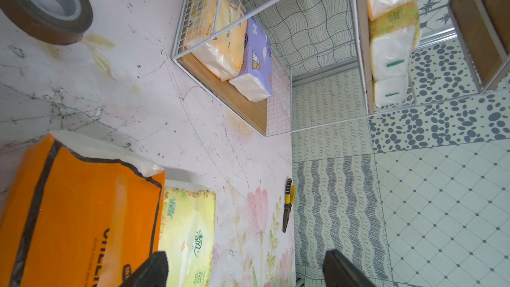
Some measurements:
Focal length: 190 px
If a gradient fades the image to black at its bottom edge, which of the orange pack or the brown tape roll would be dimmed more?
Answer:
The orange pack
If this photo were rotated 90 degrees clockwise, would the brown tape roll end up nearer the bottom or top?
Answer:
Top
If a vertical line through the gripper splits the frame and I delete the piece lacking the orange pack, is it the right or left piece that gets deleted?
Answer:
Right
If the robot kept only the right half of the image, would the brown tape roll still be visible?
Answer:
No
After a vertical cut through the gripper's center, which piece, right or left, should I keep to get rid of the orange pack?
Answer:
Right
